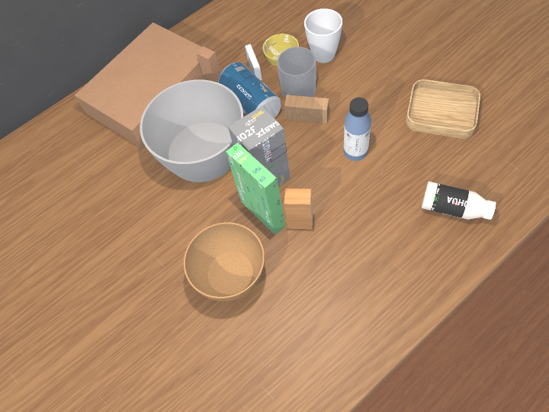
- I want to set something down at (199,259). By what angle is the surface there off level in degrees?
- 62 deg
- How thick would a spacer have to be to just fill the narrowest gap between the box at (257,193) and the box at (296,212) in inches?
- 0.2 inches
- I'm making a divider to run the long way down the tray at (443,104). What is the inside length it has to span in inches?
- 4.7 inches
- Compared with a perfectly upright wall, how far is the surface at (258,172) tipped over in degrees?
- 90 deg
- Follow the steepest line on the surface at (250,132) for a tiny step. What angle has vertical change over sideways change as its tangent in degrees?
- 0 deg
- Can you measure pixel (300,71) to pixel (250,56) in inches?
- 4.1 inches
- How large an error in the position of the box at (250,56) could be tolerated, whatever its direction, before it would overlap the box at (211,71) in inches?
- 2.5 inches
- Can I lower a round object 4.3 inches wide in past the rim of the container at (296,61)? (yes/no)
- no
